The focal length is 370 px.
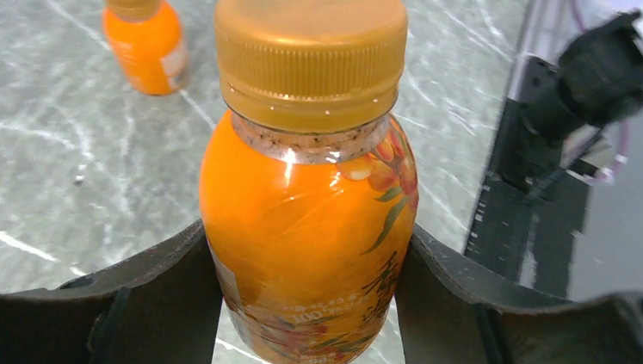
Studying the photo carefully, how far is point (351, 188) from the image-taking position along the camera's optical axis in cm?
8.2

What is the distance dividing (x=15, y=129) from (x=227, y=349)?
11.03 inches

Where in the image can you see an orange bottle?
[309,233]

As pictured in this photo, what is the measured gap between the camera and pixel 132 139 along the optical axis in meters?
0.360

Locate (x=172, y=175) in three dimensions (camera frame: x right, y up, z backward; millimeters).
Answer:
(-141, 6, -355)

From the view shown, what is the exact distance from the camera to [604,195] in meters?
0.434

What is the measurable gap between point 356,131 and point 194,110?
0.340 meters

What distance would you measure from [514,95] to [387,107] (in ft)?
1.493

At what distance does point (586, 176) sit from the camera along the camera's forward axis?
0.438 meters

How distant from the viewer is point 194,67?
1.314ft

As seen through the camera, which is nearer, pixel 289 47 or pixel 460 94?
pixel 289 47

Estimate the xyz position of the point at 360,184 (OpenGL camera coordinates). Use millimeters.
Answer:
(9, -1, -83)

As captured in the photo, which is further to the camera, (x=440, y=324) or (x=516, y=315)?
(x=440, y=324)

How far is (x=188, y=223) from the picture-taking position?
0.342 meters

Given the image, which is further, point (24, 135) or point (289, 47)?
point (24, 135)

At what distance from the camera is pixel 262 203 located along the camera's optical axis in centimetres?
8.3

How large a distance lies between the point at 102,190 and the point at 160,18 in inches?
6.34

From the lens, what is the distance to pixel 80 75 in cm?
37.4
